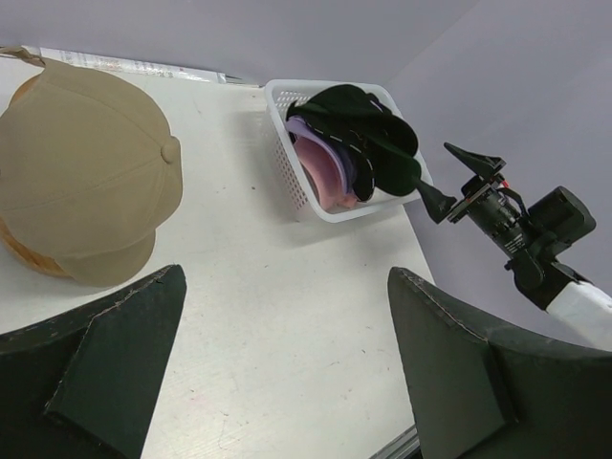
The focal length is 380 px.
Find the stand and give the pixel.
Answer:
(24,251)

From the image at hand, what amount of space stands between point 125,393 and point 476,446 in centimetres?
8.7

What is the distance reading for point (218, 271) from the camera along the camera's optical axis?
57.1 centimetres

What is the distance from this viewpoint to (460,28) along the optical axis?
0.79 metres

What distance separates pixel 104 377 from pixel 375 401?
2.088 feet

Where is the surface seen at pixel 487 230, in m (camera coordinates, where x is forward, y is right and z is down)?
(0.559, 0.282, -0.003)

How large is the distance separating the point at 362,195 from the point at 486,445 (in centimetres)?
56.5

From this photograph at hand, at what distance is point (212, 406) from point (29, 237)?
31.2cm

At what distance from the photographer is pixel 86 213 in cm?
31.1

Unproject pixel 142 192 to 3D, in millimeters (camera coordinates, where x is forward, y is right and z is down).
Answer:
(330, -137, -36)

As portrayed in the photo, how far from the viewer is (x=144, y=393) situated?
0.369 ft

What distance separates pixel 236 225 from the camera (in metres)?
0.62

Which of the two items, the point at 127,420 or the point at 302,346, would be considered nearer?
the point at 127,420

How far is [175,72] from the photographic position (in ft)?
2.20

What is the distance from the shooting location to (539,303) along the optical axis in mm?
503

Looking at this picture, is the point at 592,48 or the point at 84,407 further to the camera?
the point at 592,48

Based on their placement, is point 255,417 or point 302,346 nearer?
point 255,417

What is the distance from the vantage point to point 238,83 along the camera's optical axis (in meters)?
0.75
